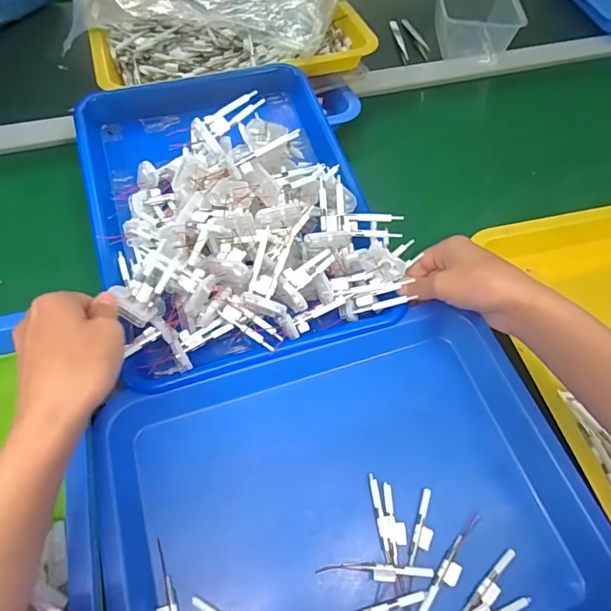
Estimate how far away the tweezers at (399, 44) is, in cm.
68.0
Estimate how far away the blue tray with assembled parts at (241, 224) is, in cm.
40.8
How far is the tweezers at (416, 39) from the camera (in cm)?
68.6
